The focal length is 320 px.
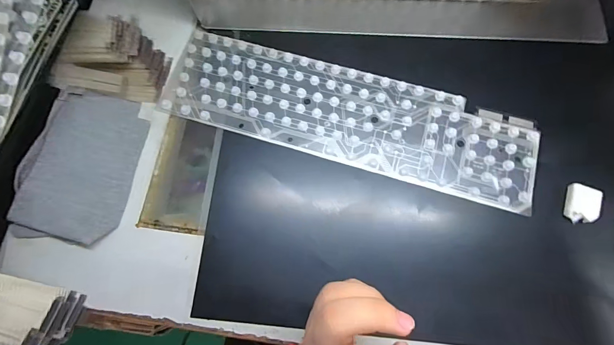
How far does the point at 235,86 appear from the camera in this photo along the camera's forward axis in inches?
14.45

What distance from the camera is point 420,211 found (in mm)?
318

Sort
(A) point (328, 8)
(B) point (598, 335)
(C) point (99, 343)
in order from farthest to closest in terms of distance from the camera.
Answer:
(C) point (99, 343), (A) point (328, 8), (B) point (598, 335)

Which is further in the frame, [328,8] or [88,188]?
[328,8]

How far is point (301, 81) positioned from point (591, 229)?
0.325 metres

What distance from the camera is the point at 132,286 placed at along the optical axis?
1.016ft

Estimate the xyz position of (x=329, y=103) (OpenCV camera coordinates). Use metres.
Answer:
(0.025, -0.076, 0.355)

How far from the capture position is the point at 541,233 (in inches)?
12.24

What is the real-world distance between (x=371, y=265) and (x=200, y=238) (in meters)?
0.168

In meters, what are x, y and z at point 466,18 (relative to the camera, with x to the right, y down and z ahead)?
(0.298, -0.287, 0.603)

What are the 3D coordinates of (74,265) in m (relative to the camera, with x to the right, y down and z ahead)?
(-0.224, 0.090, 0.311)

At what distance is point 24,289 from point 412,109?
1.262 ft

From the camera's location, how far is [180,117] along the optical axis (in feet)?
1.180

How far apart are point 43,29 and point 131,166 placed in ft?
0.464

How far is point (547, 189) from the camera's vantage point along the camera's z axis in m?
0.323

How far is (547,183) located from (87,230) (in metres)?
0.457

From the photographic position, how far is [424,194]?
323 millimetres

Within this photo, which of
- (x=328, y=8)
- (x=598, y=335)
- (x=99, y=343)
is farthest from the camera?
(x=99, y=343)

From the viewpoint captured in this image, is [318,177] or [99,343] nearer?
[318,177]

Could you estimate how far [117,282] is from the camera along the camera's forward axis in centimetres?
31.0

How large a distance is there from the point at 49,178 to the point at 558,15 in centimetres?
59.8

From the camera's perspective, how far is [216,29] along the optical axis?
15.47 inches

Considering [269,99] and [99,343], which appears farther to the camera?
[99,343]
